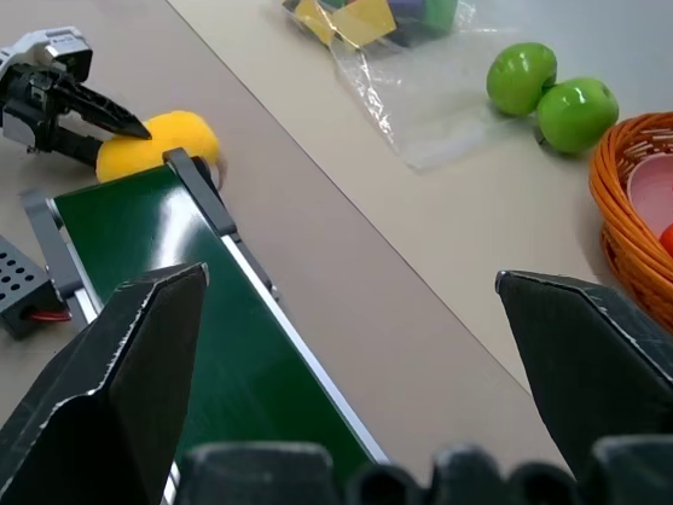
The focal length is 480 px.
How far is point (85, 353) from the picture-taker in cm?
6.2

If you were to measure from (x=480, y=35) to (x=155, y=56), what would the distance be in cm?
39.7

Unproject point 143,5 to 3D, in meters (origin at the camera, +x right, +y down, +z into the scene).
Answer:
(-0.238, -0.304, 0.582)

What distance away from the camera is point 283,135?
1.515ft

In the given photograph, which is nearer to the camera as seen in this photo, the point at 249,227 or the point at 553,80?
the point at 249,227

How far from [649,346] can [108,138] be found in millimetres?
437

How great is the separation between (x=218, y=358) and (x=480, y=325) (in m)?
0.200

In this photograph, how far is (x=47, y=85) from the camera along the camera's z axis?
0.333m

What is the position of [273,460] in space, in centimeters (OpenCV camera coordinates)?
(-0.6, 2.1, 4.8)

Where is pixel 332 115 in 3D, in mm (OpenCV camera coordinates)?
(-4, -140, 493)

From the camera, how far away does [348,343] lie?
32.6 cm

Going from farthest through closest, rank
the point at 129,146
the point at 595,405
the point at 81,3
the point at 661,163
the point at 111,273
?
the point at 81,3
the point at 661,163
the point at 129,146
the point at 111,273
the point at 595,405

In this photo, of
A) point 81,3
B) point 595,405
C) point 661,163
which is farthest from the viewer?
point 81,3

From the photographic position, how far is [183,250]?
0.279m

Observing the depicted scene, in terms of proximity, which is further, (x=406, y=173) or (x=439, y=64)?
(x=439, y=64)

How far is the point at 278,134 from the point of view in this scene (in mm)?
462

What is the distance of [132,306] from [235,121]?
0.422 metres

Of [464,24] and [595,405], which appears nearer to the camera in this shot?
[595,405]

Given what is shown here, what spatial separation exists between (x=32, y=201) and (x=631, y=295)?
0.406 m

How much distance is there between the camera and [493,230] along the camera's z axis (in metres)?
0.419

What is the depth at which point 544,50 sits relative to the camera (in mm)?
500

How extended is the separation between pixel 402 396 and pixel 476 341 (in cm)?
7.4

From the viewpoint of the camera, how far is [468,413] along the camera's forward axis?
306mm
